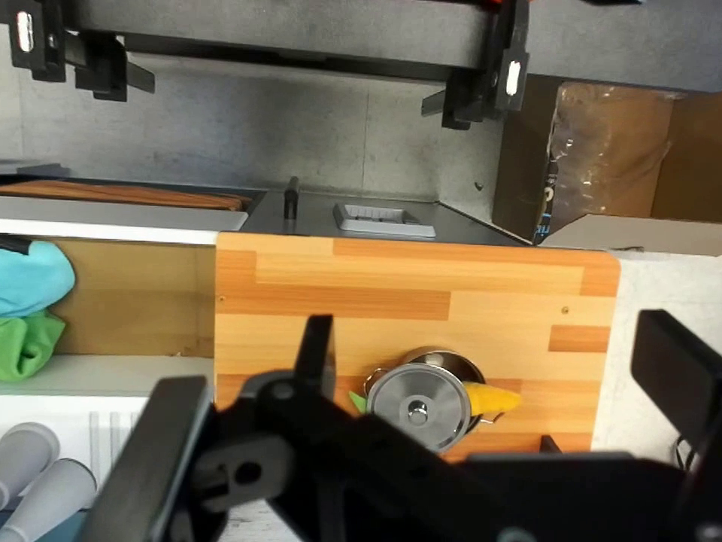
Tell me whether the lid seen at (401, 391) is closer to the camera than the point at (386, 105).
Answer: Yes
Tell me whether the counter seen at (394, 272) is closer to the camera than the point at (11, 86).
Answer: Yes
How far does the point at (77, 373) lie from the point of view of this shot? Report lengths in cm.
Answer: 58.2cm
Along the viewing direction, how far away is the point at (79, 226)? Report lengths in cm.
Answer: 52.9cm
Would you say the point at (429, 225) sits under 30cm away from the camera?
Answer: No
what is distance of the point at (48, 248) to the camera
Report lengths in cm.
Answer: 59.9cm
